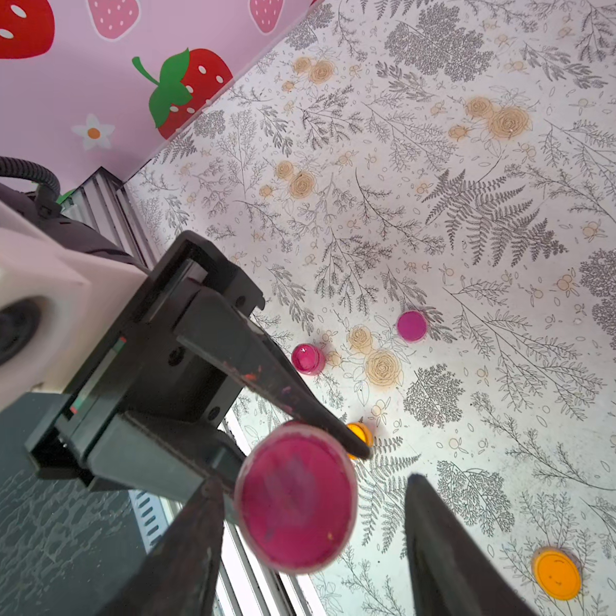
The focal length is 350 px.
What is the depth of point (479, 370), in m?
0.354
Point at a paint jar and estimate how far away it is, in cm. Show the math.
Location: (297, 482)
Edges: (238, 475), (355, 523)
Size in the image = √((355 - 238)² + (523 - 475)²) = 126 px
Real size ≈ 3.2 cm
Distance from the camera = focal length × real size / size in the image = 350 × 3.2 / 126 = 8.9 cm
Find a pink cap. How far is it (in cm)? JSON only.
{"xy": [414, 324], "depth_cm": 37.6}
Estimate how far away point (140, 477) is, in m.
0.113
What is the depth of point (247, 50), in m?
0.616
